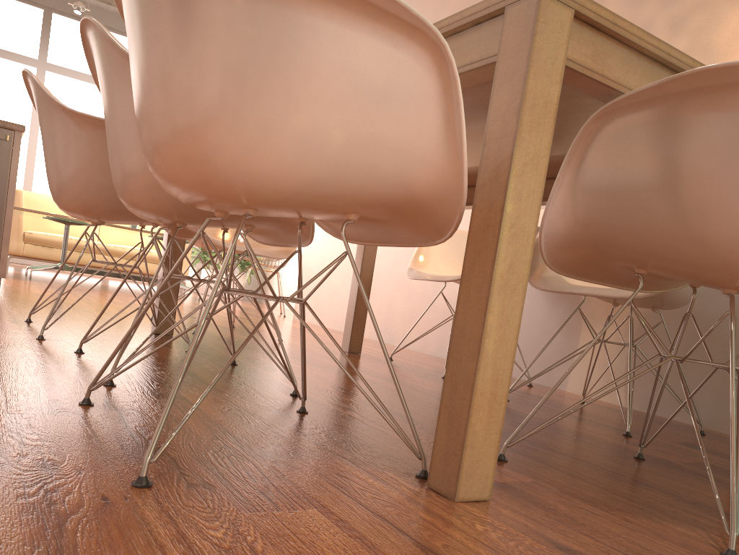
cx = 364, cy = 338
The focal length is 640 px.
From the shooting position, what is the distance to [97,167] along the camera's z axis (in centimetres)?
206

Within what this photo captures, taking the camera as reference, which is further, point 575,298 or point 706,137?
point 575,298

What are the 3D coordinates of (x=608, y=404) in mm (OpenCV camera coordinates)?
(1040, 276, 2717)

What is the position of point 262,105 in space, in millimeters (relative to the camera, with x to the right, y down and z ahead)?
(-144, -328, 896)

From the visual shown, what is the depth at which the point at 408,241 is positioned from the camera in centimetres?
125

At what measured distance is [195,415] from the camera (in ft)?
4.31

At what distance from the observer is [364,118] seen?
3.11 ft

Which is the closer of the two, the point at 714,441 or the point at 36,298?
the point at 714,441

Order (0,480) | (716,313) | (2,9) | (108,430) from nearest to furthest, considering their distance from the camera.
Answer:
(0,480)
(108,430)
(716,313)
(2,9)

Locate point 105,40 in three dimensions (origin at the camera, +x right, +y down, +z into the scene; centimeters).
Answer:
(-61, -71, 151)

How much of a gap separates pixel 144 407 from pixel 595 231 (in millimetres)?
968

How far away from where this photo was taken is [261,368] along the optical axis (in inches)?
85.3

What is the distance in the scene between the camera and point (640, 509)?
113 centimetres

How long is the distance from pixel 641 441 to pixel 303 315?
916mm

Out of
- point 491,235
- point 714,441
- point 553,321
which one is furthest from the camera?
point 553,321

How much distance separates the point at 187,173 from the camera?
0.98 meters

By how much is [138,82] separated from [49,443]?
0.58 m

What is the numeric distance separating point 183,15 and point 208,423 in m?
0.73

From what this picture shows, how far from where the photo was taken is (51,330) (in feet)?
7.50

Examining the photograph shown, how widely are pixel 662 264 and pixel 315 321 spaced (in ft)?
13.6

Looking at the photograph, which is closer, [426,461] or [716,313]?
[426,461]

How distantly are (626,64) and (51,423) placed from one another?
1158 millimetres

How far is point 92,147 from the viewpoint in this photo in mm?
2041
